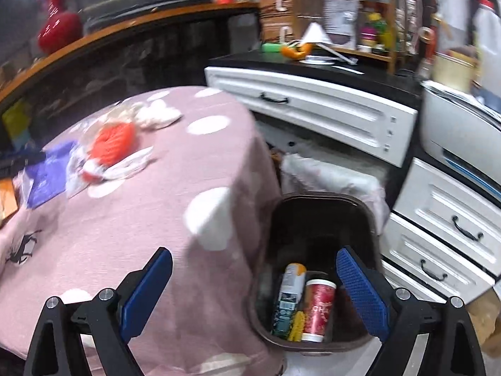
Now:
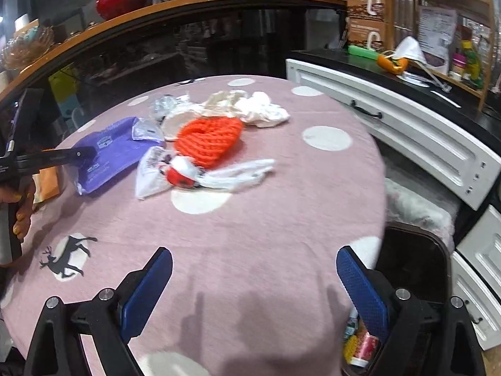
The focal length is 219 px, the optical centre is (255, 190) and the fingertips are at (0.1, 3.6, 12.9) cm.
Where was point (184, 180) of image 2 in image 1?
[94, 177]
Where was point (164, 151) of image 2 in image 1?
[80, 158]
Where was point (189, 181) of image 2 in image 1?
[97, 177]
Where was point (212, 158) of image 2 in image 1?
[112, 157]
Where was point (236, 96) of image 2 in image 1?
[137, 107]
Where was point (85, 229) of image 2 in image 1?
[34, 227]
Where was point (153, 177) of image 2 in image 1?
[76, 180]
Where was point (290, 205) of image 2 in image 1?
[161, 177]
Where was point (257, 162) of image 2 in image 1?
[140, 152]
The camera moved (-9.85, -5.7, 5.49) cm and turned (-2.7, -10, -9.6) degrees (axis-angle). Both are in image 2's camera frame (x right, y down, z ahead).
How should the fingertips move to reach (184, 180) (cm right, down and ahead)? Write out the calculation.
Match in image 1: (94, 177)
Lens distortion: too large to triangulate
Depth ≈ 22.6 cm
Right of the camera ≈ -7.7 cm
Down from the camera ≈ -1.1 cm
Offset = (right, down, depth) − fingertips = (-7.7, -1.1, 22.6) − (0.1, 3.6, 12.9) = (-7.8, -4.7, 9.7) cm
If I closed now, would that point be between the fingertips? no
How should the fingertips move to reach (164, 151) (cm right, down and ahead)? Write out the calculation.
Match in image 1: (80, 158)
Lens distortion: too large to triangulate
Depth ≈ 24.1 cm
Right of the camera ≈ -10.9 cm
Down from the camera ≈ -4.7 cm
Offset = (right, down, depth) − fingertips = (-10.9, -4.7, 24.1) − (0.1, 3.6, 12.9) = (-11.0, -8.3, 11.2) cm
If I closed now, would that point be between the fingertips? no
